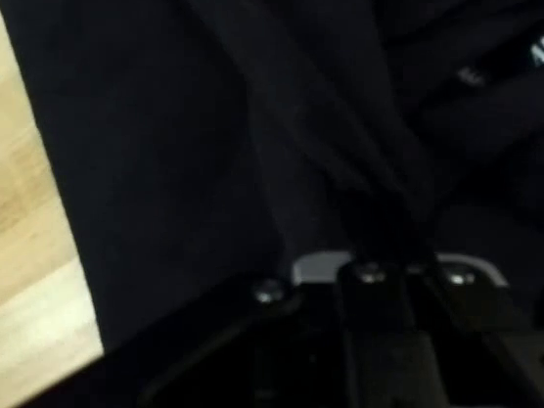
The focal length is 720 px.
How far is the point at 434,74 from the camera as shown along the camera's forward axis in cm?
19.7

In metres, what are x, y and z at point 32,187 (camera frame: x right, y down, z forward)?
(-0.101, -0.007, 0.301)

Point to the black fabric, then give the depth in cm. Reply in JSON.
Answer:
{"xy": [324, 117], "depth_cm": 17.3}

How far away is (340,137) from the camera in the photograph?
0.172 metres

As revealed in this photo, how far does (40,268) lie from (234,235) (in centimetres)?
10.7

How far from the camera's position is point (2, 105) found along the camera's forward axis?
0.295 m

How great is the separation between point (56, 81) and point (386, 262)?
162mm

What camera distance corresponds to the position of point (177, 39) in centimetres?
23.4

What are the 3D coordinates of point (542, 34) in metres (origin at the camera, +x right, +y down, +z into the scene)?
(0.074, -0.047, 0.198)

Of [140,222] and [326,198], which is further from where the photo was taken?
[140,222]

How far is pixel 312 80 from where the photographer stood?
0.574ft

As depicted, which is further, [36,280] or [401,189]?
[36,280]

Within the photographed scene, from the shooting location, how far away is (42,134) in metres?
0.260

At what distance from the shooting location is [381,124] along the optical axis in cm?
17.8

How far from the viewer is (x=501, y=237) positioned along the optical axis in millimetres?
206

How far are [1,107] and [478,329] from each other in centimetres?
24.3

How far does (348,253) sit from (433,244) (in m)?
0.071

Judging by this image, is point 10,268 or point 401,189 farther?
point 10,268
